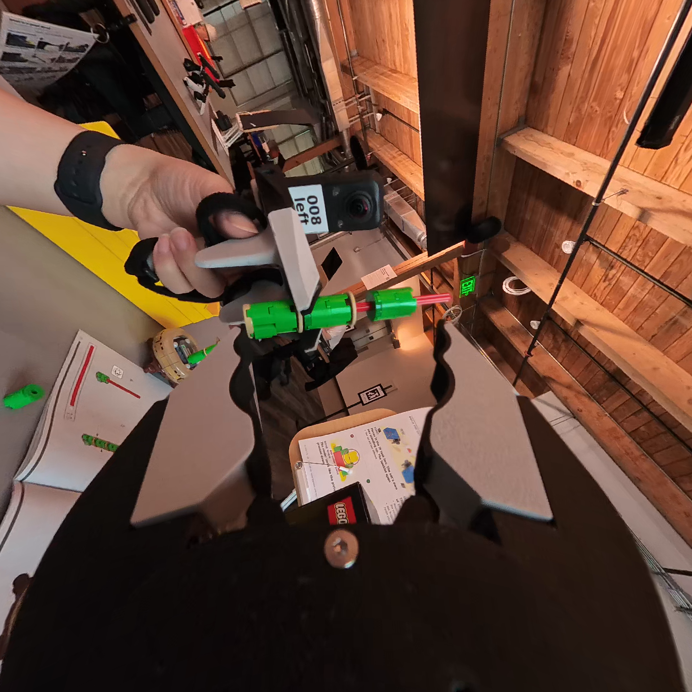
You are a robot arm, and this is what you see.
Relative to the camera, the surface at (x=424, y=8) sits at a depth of 204.2 cm.
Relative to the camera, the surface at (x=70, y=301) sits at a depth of 38.0 cm.
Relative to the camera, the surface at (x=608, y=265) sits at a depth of 271.2 cm.
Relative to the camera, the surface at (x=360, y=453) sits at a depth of 53.7 cm.
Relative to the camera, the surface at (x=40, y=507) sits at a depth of 25.5 cm.
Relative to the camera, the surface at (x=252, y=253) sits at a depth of 14.5 cm.
